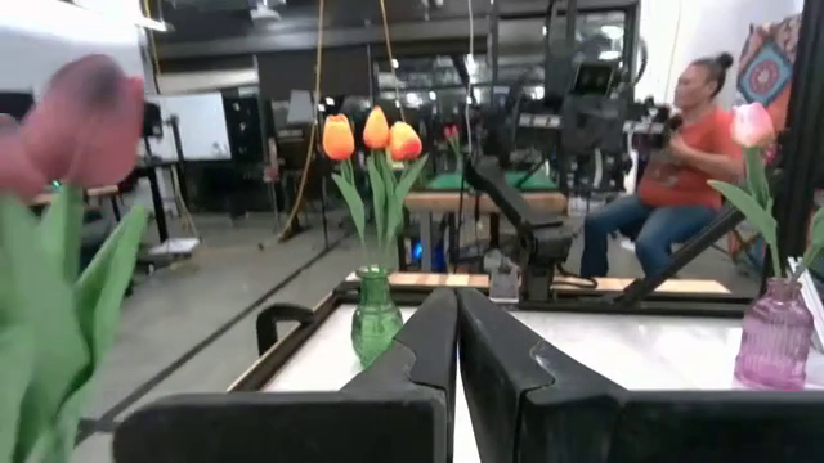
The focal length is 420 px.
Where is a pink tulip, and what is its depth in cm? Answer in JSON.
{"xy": [753, 133], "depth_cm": 42.0}
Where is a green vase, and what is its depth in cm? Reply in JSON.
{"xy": [376, 319], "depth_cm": 54.8}
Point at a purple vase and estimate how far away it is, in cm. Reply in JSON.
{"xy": [770, 360], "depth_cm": 47.7}
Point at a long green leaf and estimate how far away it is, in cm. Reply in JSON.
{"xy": [756, 175], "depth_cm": 45.1}
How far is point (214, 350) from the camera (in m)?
2.403
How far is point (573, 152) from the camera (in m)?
0.506
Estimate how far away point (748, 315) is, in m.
0.499
